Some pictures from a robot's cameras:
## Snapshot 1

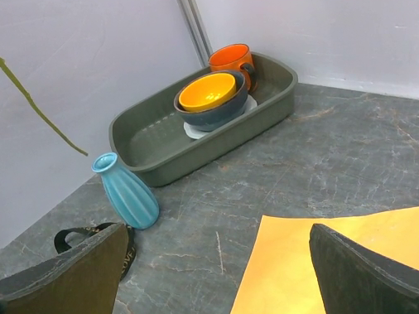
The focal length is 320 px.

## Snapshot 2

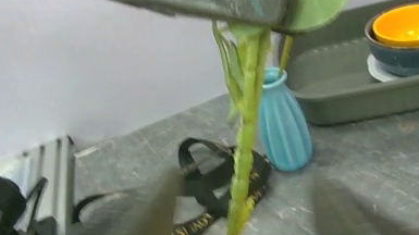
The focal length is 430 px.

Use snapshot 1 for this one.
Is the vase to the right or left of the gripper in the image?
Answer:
Left.
